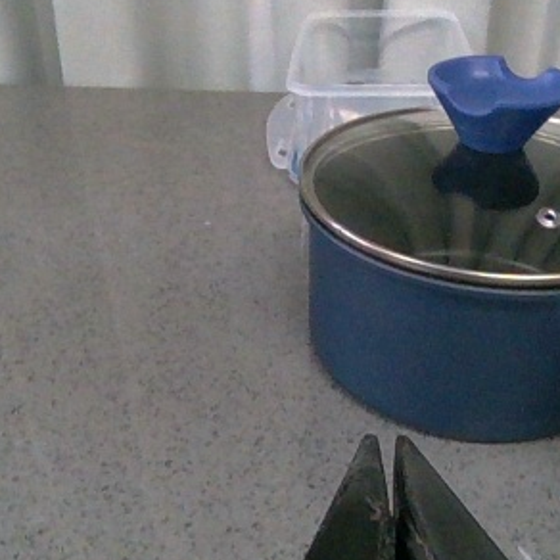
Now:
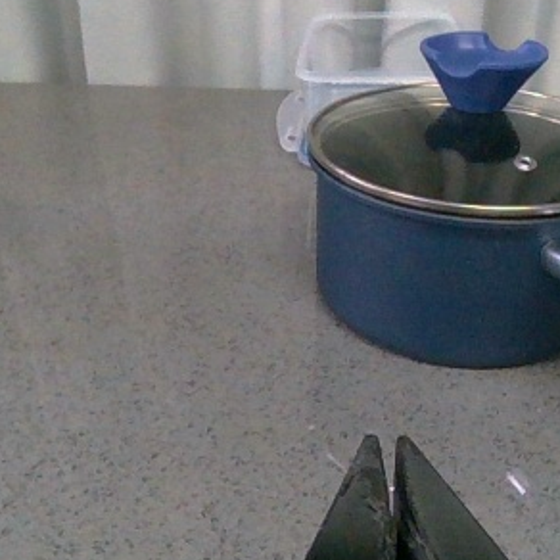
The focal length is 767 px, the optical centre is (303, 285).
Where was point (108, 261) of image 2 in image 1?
[78, 304]
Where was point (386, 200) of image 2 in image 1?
[389, 263]
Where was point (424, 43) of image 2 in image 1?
[433, 71]
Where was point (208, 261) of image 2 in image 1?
[189, 304]
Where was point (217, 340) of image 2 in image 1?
[198, 406]
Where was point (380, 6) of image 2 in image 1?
[378, 3]
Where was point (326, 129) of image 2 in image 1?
[320, 163]
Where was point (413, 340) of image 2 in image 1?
[418, 412]
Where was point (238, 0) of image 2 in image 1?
out of view
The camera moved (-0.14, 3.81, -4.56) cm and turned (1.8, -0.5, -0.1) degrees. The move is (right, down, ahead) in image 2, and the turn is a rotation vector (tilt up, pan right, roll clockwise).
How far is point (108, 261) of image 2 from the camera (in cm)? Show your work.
In image 1: (78, 304)
Lens distortion: small
Without the rotation = (78, 304) rotated by (-1.8, 0.5, 0.1) degrees = (85, 328)
Parallax in y = 328 − 261 = 67 px
Pixels from centre = 328 − 285 = 43 px
Depth = (focal length × move down − pixels from centre × move ahead) / parallax = (767 × 3.81 − 43 × (-4.56)) / 67 = (2922.27 − (-196.08)) / 67 = 3118.35 / 67 = 46.5 cm
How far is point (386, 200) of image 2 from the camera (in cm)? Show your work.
In image 1: (389, 263)
Lens distortion: small
Without the rotation = (389, 263) rotated by (-1.8, 0.5, 0.1) degrees = (396, 287)
Parallax in y = 287 − 200 = 87 px
Pixels from centre = 287 − 285 = 2 px
Depth = (focal length × move down − pixels from centre × move ahead) / parallax = (767 × 3.81 − 2 × (-4.56)) / 87 = (2922.27 − (-9.12)) / 87 = 2931.39 / 87 = 33.7 cm
